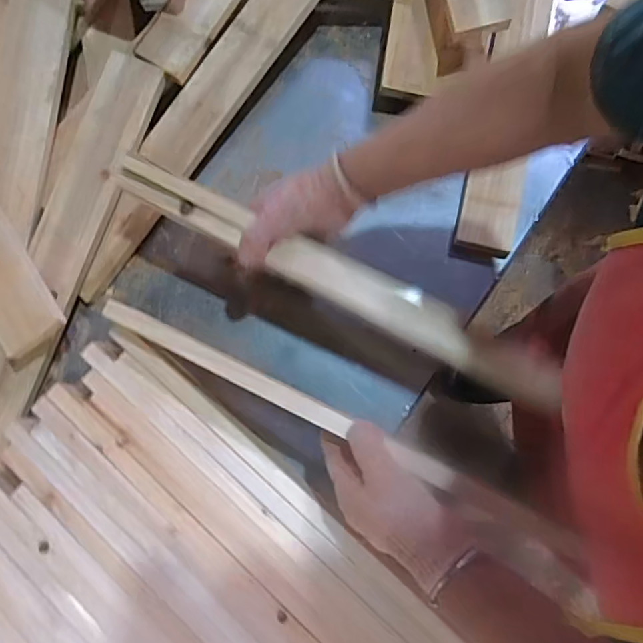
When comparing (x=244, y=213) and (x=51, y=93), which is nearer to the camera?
(x=244, y=213)

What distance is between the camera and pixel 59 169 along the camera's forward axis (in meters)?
0.627

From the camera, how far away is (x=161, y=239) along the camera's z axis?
0.659m

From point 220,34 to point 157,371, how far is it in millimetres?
443

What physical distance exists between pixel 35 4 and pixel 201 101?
231 mm

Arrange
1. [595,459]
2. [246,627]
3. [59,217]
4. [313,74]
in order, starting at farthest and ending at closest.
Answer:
[313,74], [59,217], [246,627], [595,459]

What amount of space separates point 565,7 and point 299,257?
59.4cm

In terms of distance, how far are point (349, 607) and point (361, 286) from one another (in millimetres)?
319

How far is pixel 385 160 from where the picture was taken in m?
0.465

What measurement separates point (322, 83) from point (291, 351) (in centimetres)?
36.7

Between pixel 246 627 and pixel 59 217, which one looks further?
pixel 59 217

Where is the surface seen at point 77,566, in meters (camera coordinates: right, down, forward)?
(-0.247, 0.248, 0.514)

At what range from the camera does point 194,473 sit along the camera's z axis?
1.728 feet

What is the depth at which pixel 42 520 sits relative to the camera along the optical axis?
52.7 centimetres

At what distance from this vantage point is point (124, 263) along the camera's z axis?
643 mm

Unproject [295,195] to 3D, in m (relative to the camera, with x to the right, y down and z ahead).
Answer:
(-0.025, -0.123, 0.493)

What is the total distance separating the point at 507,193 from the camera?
639 millimetres

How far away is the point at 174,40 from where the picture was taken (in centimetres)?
63.8

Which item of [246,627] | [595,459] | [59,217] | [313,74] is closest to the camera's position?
[595,459]

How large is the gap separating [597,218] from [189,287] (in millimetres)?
1274

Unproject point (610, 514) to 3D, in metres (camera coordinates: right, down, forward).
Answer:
(0.158, 0.105, 0.277)

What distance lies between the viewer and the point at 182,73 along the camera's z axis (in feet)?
2.116

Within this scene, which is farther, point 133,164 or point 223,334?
point 223,334
